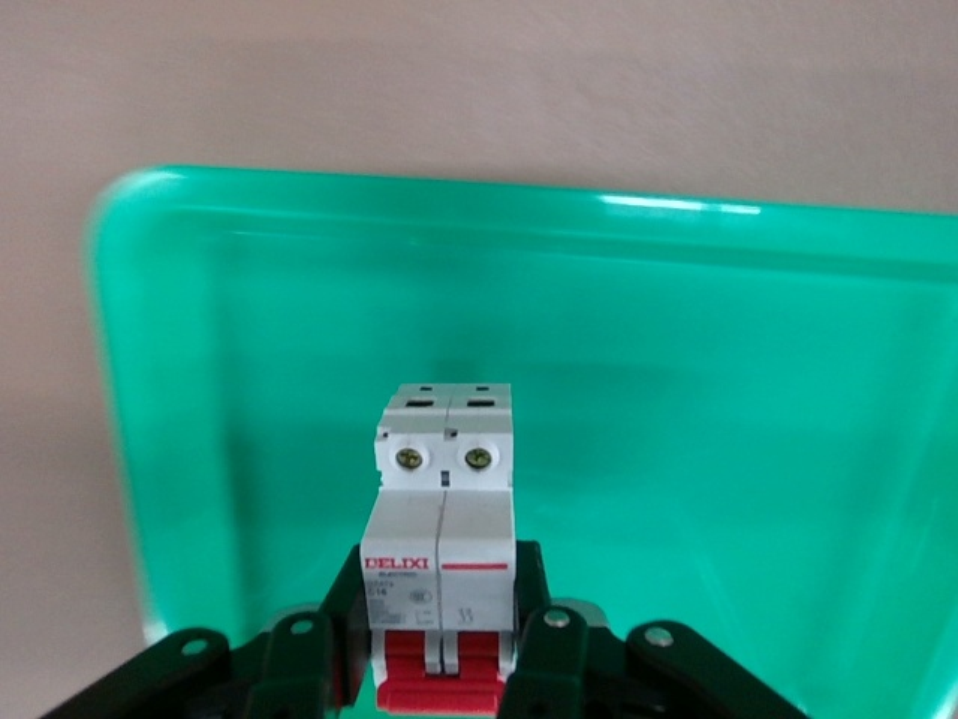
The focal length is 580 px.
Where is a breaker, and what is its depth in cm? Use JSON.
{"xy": [437, 550], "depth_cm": 13.2}
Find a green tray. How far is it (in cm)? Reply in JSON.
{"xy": [729, 370], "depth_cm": 22.3}
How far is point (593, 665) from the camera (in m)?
0.108
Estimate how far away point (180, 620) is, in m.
0.252
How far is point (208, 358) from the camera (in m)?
0.232
